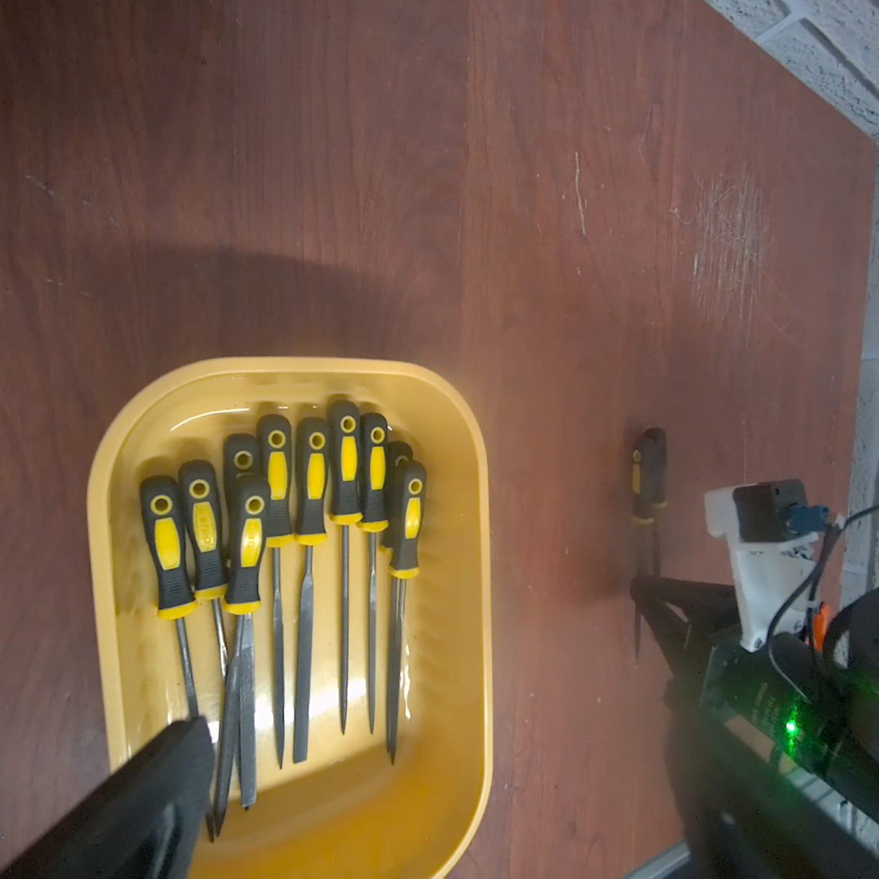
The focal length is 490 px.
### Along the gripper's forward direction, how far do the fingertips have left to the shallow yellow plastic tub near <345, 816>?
Approx. 9.5 cm.

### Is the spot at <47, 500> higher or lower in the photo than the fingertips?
Higher.

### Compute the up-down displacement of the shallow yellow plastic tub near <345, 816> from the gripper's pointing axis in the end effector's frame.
Down 20.5 cm.

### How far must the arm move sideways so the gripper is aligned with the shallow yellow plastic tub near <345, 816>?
Left 5.5 cm.

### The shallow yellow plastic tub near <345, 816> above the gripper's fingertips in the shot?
No.

